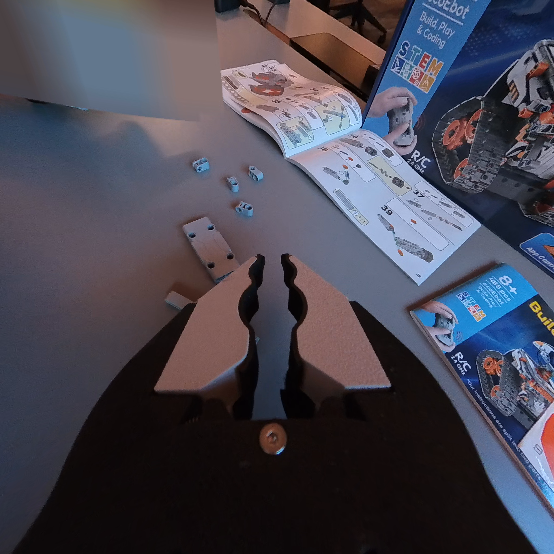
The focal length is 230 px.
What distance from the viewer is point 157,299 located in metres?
0.166

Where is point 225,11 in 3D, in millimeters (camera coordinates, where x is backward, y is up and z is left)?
(-409, 467, 91)

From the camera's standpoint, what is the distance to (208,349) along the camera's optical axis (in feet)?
0.246

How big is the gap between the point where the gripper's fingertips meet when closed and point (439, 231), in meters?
0.187

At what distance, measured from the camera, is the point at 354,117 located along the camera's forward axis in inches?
11.18

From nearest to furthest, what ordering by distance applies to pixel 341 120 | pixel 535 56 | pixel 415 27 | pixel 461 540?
pixel 461 540
pixel 535 56
pixel 415 27
pixel 341 120

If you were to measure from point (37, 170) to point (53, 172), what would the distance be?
12 millimetres

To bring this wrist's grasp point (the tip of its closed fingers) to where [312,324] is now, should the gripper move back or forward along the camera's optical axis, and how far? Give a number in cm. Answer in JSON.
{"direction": "back", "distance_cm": 6.9}

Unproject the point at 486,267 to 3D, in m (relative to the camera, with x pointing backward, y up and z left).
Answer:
(-0.223, 0.009, -0.201)

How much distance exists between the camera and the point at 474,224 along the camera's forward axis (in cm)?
24.5

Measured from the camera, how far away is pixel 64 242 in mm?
175

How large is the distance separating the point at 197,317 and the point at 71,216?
0.177 meters

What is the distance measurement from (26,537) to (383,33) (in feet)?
11.807

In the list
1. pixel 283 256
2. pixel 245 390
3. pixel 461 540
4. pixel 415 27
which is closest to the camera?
pixel 461 540

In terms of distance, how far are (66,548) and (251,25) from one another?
599mm

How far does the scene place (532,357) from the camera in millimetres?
182

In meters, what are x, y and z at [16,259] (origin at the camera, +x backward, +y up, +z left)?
(-0.164, 0.012, 0.184)

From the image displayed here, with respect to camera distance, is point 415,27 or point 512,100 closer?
point 512,100

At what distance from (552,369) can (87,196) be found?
39.9 cm

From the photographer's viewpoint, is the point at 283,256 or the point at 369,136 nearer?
the point at 283,256

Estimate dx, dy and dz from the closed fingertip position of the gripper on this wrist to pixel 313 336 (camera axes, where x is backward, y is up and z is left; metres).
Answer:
(0.073, -0.033, -0.014)

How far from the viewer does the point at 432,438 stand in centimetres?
5.4

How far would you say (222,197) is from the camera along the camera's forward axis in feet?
0.712

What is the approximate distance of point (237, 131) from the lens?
0.867 ft

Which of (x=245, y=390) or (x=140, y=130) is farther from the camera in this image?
(x=140, y=130)

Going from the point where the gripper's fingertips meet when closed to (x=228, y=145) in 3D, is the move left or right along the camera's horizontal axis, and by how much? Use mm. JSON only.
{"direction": "left", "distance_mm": 51}

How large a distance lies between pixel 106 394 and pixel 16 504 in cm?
12.1
